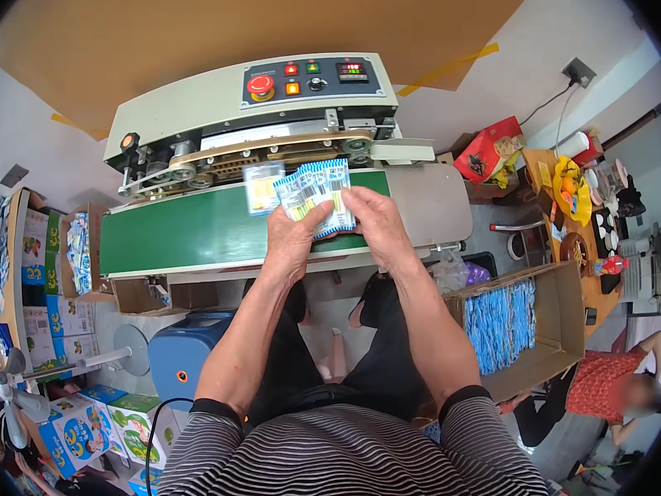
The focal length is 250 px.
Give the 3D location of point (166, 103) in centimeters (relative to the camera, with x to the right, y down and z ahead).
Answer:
(-29.1, -25.9, 32.6)

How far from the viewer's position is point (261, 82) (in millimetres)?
311

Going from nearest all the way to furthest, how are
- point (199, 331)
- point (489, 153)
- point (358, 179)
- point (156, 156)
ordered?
point (156, 156) < point (358, 179) < point (199, 331) < point (489, 153)

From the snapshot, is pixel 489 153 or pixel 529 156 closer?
pixel 529 156

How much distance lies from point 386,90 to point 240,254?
37.6cm

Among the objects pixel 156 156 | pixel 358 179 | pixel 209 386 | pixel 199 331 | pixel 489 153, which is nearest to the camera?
pixel 209 386

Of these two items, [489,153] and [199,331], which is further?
[489,153]

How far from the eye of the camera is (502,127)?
736 millimetres

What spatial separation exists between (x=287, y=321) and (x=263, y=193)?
0.30 metres

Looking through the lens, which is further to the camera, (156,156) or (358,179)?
(358,179)

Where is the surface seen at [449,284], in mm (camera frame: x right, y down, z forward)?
(423, 130, 820)

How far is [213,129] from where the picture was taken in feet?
1.16

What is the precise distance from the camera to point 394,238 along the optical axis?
32.2 cm

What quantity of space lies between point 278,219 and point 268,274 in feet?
0.25

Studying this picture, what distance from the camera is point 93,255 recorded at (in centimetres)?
64.8

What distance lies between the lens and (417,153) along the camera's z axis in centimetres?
41.7

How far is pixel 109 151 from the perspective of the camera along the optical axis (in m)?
0.31

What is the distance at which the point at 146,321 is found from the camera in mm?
954

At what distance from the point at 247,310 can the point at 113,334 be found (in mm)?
1251

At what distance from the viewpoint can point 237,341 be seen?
301mm

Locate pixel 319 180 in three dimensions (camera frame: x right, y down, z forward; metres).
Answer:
(-0.015, -0.095, 0.350)

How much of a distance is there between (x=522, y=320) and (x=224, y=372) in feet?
3.17

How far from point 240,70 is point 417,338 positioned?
52.4 cm
